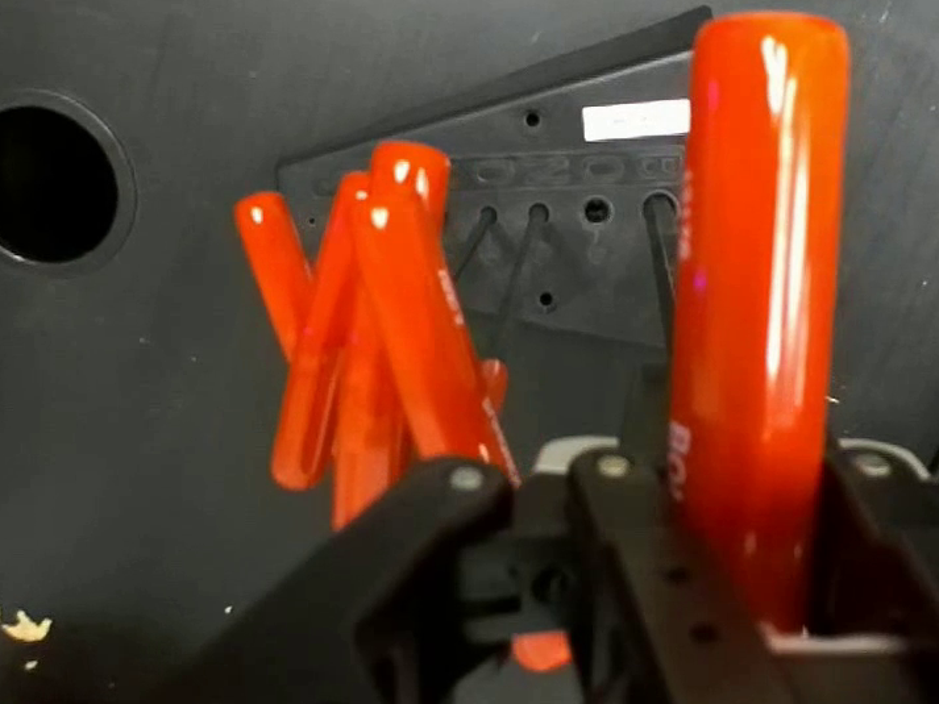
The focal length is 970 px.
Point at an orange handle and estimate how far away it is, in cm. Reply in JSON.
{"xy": [767, 88], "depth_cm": 12.2}
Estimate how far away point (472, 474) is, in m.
0.122
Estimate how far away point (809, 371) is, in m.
0.128
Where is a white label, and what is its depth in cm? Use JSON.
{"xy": [620, 121], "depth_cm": 37.8}
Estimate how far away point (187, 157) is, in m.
0.432
